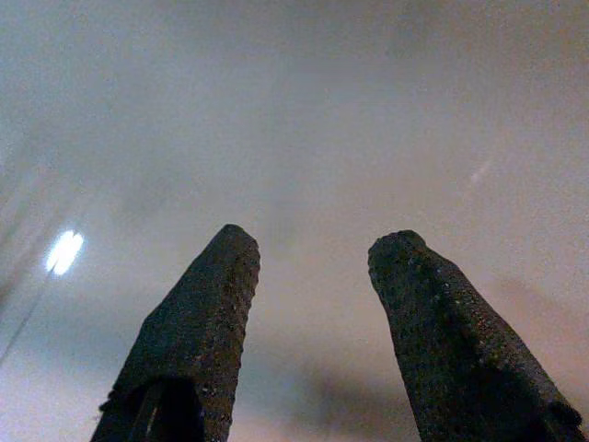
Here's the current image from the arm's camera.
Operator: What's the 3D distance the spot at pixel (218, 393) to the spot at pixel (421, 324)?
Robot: 41 millimetres
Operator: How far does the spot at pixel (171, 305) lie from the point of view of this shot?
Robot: 70 millimetres
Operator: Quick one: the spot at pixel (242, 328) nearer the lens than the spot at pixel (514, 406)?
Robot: nope
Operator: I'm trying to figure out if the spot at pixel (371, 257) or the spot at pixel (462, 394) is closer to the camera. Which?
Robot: the spot at pixel (462, 394)
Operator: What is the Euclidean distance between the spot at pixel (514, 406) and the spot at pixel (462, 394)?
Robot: 8 millimetres
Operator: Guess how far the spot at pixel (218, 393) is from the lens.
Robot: 67 millimetres
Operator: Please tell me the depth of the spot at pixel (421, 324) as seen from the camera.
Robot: 74 millimetres
